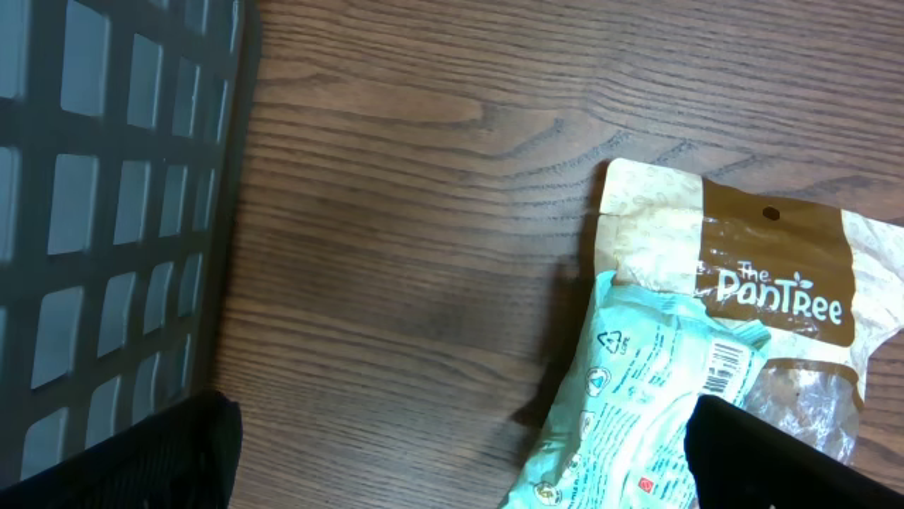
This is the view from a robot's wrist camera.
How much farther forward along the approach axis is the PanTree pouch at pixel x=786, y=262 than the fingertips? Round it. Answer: 10 centimeters
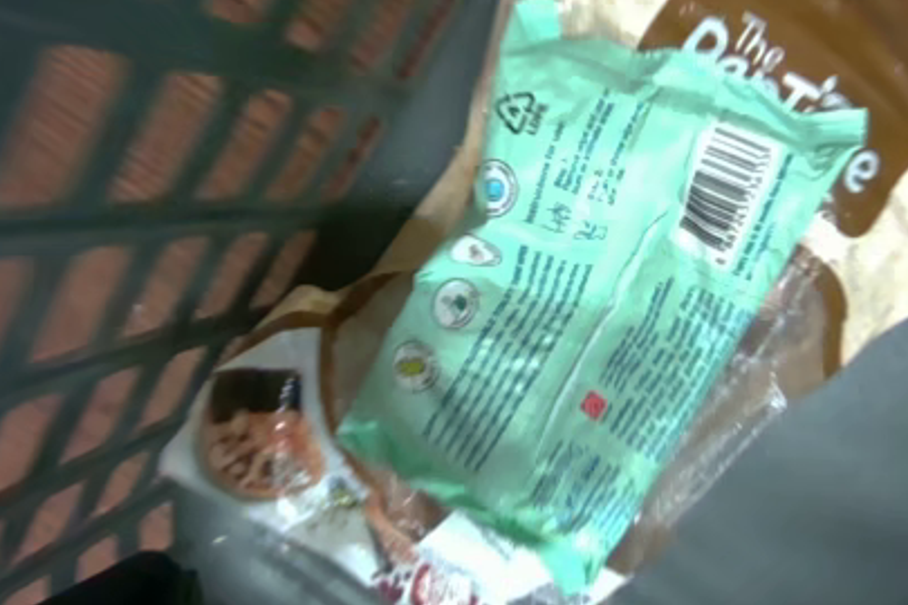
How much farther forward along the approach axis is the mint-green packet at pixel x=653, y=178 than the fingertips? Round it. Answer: 9 centimeters
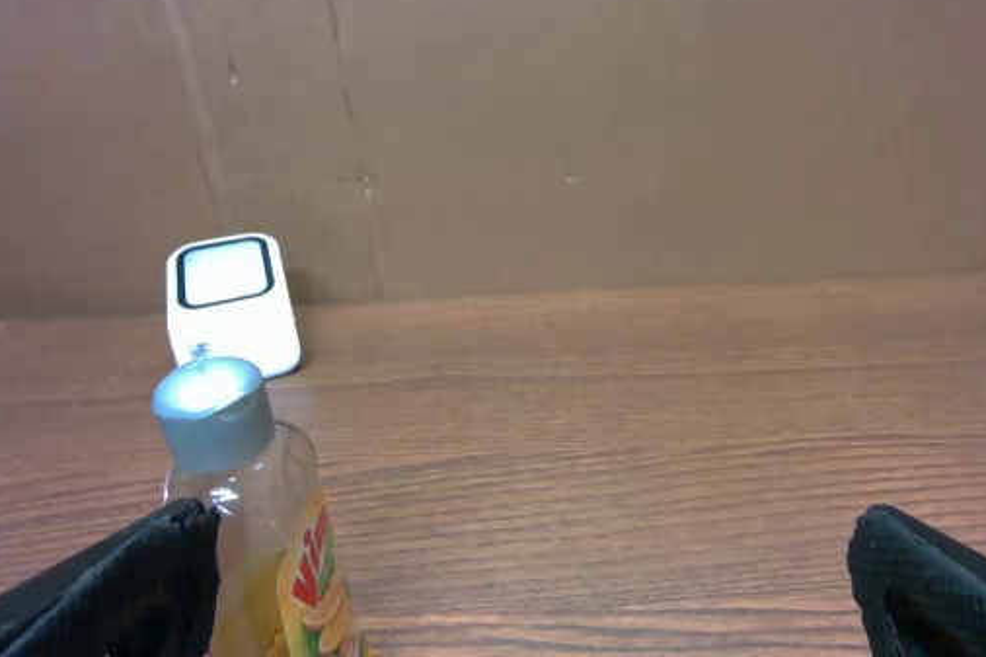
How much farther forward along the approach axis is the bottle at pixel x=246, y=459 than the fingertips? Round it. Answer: 8 centimeters
